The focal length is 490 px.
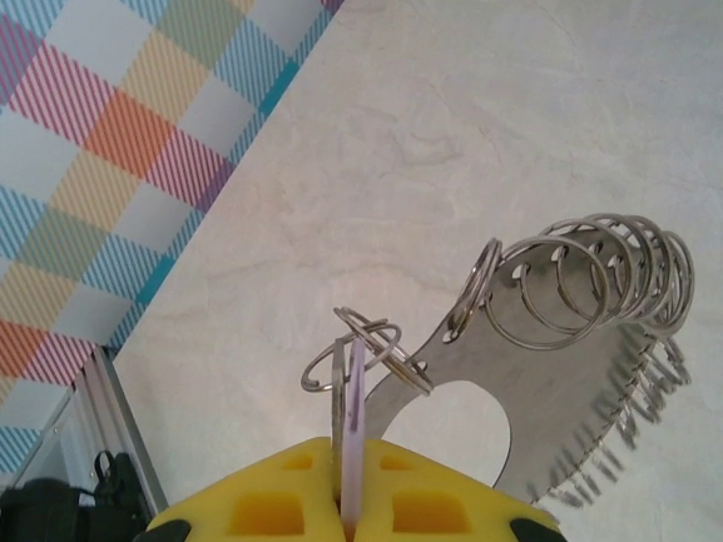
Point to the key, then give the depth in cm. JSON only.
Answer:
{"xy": [352, 398], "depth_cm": 7.2}

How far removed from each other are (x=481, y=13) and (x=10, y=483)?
3.066ft

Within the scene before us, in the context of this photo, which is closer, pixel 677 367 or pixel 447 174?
pixel 677 367

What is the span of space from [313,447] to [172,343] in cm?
58.5

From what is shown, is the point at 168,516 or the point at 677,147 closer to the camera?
the point at 168,516

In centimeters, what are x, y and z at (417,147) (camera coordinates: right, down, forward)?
(5.4, -12.0, 48.2)

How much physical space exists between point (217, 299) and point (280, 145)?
0.210m

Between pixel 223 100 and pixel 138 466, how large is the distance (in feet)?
1.620

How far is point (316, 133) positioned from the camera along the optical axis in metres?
0.590

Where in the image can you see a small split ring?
[394, 338]

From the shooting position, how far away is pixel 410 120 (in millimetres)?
501

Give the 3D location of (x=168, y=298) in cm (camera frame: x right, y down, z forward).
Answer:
(-26.4, 3.8, 66.2)

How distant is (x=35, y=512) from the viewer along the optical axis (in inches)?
16.95

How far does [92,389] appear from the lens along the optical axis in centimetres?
70.0

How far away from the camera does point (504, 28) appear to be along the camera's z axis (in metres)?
0.471

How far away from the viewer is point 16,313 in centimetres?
64.8

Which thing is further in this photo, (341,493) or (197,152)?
(197,152)

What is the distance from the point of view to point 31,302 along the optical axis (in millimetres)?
653

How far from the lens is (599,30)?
0.408m
